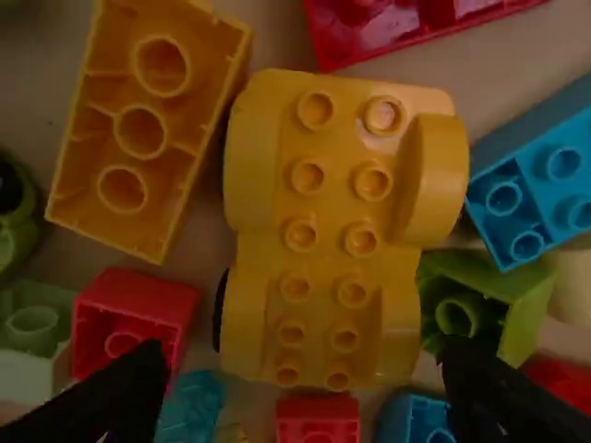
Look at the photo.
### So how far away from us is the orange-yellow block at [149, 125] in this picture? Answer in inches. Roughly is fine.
Maybe 4 in.

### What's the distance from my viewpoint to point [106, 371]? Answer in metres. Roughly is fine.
It's 0.07 m away.

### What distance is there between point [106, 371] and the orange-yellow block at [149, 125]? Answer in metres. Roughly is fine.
Best guess: 0.06 m.

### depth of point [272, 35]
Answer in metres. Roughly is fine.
That's 0.10 m.

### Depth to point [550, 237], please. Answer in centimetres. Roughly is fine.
Close to 10 cm.

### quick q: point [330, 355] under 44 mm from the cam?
No.

